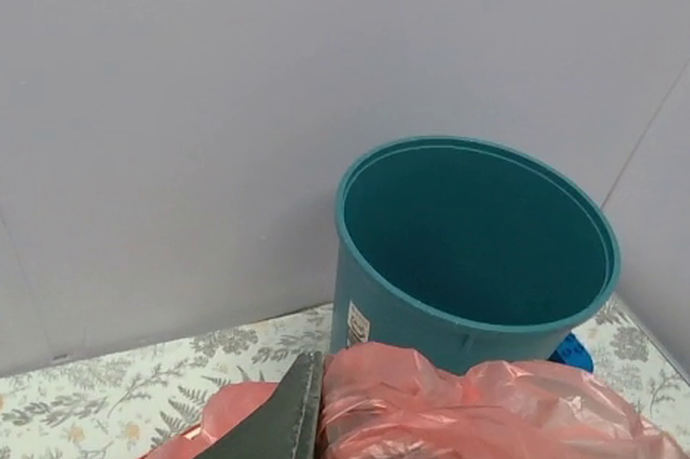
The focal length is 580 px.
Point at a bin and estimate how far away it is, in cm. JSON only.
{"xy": [473, 257], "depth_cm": 64.4}
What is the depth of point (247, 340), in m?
0.72
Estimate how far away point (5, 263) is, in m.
0.56
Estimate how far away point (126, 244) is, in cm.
59.7
